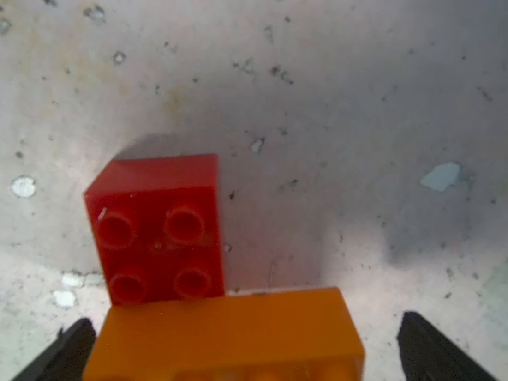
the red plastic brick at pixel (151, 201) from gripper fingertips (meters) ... 0.05
